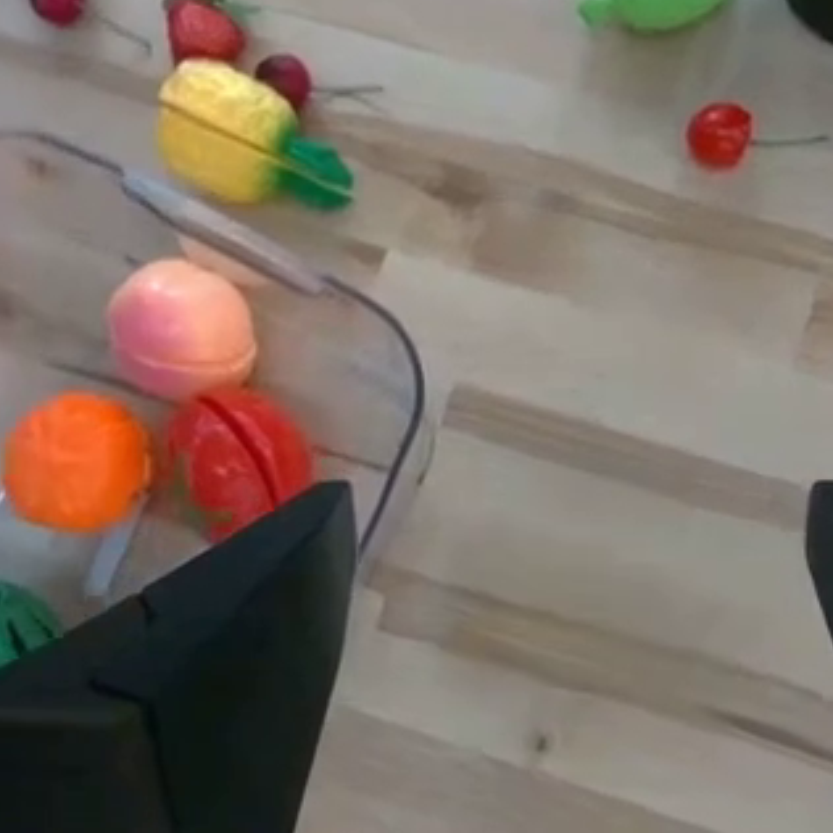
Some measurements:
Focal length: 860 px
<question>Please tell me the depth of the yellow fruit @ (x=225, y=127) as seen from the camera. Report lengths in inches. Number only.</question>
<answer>13</answer>
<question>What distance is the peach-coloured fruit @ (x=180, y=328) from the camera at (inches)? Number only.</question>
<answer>12</answer>
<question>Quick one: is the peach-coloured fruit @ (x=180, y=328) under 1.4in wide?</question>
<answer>no</answer>
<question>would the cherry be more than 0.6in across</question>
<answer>yes</answer>
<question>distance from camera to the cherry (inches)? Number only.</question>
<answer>13</answer>
